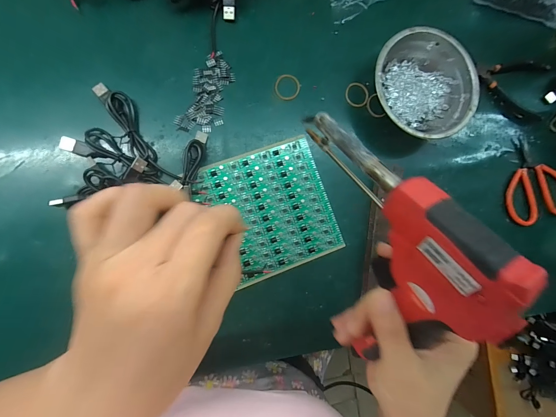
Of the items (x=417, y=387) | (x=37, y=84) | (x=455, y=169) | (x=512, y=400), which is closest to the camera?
(x=417, y=387)

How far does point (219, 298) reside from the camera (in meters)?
0.155

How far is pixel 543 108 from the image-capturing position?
37.0 centimetres

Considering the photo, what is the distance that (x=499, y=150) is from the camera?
357 mm

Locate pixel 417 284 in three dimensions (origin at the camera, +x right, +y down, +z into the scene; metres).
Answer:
(0.084, 0.045, 0.164)

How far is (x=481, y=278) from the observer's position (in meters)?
0.131

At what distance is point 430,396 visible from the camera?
18.0 centimetres

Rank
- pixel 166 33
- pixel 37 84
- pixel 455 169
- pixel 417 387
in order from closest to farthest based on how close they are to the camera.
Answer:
pixel 417 387
pixel 37 84
pixel 166 33
pixel 455 169

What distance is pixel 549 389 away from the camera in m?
0.700

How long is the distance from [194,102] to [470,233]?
287mm

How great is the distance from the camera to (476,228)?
14.1 centimetres

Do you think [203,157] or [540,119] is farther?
[540,119]

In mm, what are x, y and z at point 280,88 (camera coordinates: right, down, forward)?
(3, -143, 325)

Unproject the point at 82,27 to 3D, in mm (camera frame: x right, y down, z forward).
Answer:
(-211, -194, 292)

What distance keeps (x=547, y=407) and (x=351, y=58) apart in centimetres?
93.3

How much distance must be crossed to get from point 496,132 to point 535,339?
0.598m

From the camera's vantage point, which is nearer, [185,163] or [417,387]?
[417,387]

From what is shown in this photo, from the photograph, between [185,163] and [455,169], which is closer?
[185,163]

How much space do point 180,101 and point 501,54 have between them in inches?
16.58

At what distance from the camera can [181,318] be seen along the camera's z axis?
0.117 m

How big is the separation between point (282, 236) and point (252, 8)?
269mm

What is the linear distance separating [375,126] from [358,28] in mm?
125

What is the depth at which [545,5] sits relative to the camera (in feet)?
1.167
